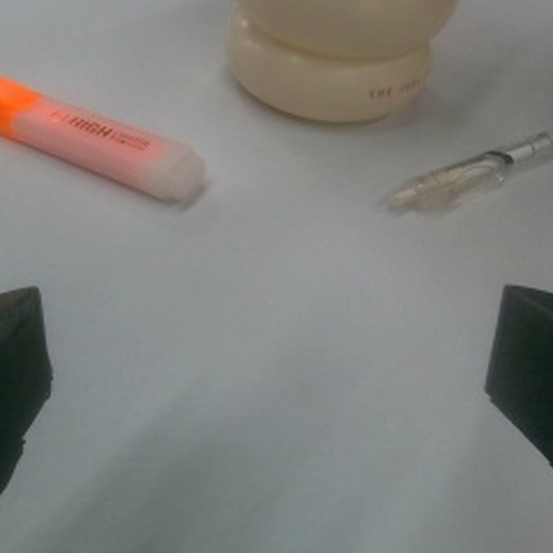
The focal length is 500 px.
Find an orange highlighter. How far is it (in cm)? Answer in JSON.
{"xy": [79, 137], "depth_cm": 20.0}
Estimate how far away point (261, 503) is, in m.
0.128
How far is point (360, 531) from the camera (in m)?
0.125
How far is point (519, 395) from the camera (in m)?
0.084
